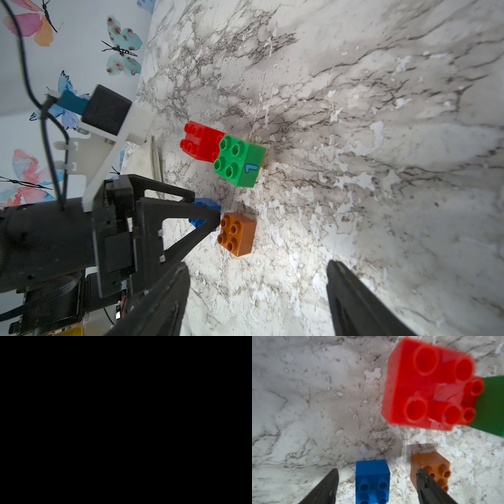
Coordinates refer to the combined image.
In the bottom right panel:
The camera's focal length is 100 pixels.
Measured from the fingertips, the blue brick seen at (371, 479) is 0.3 inches away.
